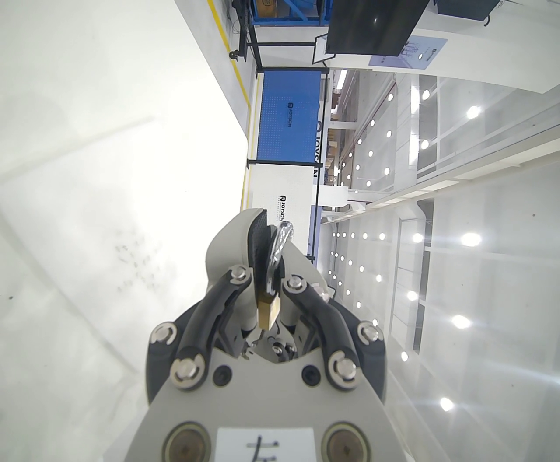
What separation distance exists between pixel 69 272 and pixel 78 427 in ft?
0.57

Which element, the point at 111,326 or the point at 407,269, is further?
the point at 407,269

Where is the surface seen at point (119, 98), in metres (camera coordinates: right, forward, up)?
(-0.154, 0.200, 0.133)

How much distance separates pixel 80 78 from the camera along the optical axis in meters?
0.16

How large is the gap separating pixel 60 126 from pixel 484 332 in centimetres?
690.8

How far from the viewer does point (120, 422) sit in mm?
259

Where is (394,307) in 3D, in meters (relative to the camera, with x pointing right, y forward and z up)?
(4.015, 6.737, -2.539)

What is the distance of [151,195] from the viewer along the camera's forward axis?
27.0 cm

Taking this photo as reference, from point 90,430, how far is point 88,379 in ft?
0.23

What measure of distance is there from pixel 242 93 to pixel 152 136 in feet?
8.93

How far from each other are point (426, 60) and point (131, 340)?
12.959ft

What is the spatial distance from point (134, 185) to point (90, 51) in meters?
0.13

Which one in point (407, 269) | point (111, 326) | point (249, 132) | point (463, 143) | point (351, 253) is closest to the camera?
point (111, 326)

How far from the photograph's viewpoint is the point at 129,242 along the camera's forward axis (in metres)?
0.24

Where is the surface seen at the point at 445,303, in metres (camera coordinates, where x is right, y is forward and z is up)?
(4.554, 5.267, -1.929)

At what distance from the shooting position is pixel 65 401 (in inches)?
7.03

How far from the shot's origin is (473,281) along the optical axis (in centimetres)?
469.8

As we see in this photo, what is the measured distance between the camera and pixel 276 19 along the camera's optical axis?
2203mm

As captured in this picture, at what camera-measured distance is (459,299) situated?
496.9cm

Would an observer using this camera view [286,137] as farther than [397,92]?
No

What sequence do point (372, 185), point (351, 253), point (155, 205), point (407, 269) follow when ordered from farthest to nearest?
point (351, 253)
point (372, 185)
point (407, 269)
point (155, 205)

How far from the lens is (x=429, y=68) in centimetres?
266.2

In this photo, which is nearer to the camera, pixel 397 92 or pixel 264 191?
pixel 264 191
